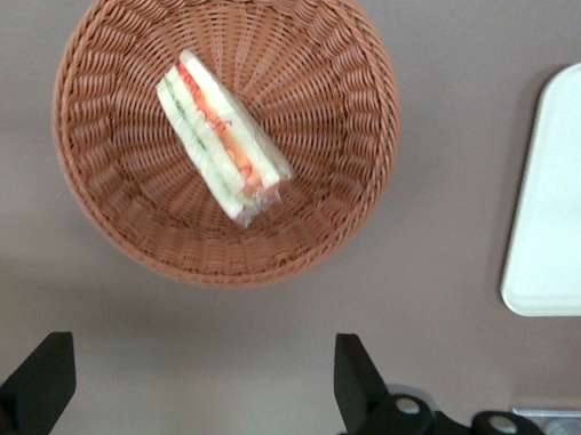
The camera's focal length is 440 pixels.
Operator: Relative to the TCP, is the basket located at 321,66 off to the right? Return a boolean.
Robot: True
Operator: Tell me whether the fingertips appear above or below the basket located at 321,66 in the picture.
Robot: Below.
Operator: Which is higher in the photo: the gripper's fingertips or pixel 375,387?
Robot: The gripper's fingertips.
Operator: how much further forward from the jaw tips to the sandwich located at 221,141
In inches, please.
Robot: ~7.2 inches.
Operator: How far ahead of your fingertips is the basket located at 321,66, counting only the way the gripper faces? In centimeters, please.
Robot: ~25.6 centimeters.
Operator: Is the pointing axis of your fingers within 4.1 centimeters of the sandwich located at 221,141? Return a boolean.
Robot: False
